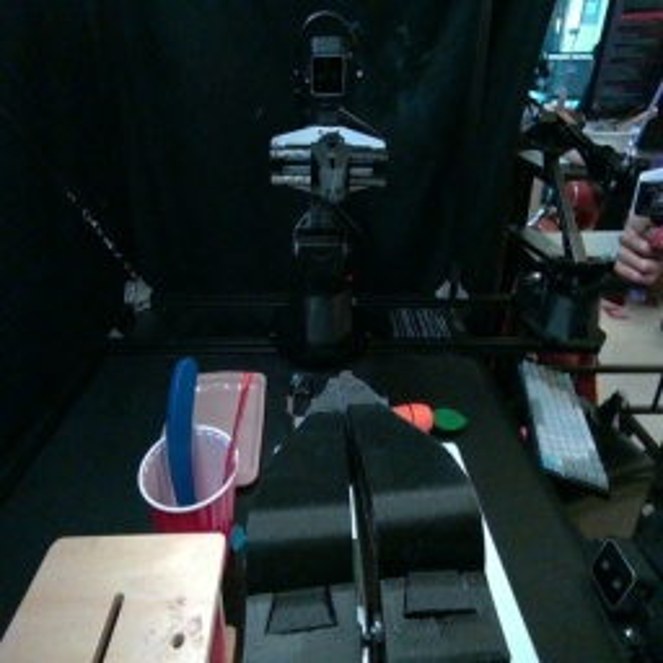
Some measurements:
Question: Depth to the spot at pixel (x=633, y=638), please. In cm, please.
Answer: 40.2

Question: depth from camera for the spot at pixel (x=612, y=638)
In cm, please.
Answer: 41.5

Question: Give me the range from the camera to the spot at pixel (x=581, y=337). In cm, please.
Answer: 78.9

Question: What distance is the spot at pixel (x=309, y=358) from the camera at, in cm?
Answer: 77.1

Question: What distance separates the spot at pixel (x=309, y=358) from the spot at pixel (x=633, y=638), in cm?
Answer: 54.5

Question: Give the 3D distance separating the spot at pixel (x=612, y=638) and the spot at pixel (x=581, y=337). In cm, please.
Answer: 48.7

